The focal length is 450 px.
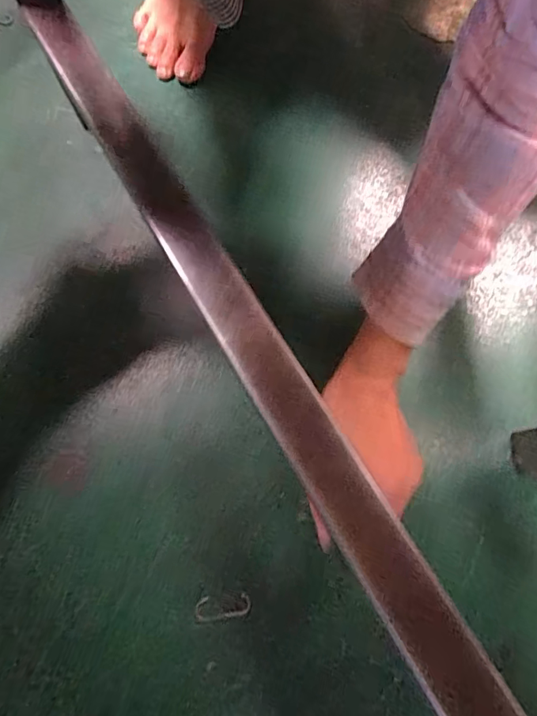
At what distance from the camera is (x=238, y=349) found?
23.8 centimetres

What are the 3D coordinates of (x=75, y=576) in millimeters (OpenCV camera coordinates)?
(-132, 144, 341)

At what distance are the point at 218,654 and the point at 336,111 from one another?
47.0cm

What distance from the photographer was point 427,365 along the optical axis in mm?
366

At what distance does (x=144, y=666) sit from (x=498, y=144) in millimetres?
388

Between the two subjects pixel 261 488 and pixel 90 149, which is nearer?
pixel 261 488

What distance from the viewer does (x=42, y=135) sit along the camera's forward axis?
0.408m

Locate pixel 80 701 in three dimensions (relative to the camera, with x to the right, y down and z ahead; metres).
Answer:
(-0.122, 0.218, 0.336)

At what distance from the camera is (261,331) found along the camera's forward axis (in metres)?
0.240

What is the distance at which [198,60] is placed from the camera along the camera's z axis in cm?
41.3

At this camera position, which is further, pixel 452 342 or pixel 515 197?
pixel 452 342

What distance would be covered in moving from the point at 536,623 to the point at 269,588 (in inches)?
7.07

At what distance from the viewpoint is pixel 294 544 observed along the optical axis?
341 mm

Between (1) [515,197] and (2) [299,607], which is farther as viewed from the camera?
(2) [299,607]

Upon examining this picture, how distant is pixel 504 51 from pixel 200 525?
1.143ft

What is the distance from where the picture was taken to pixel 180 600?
1.108 ft

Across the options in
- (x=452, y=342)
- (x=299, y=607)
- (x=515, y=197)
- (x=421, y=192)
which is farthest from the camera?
(x=452, y=342)

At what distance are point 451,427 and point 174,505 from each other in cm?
21.6

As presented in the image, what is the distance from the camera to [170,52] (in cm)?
41.4

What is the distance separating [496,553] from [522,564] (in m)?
0.019

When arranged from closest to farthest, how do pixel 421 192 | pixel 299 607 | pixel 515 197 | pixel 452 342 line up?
pixel 515 197 → pixel 421 192 → pixel 299 607 → pixel 452 342

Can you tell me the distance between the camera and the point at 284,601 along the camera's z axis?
334 millimetres

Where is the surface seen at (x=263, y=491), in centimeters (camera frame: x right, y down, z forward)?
(-0.3, 9.2, 35.0)
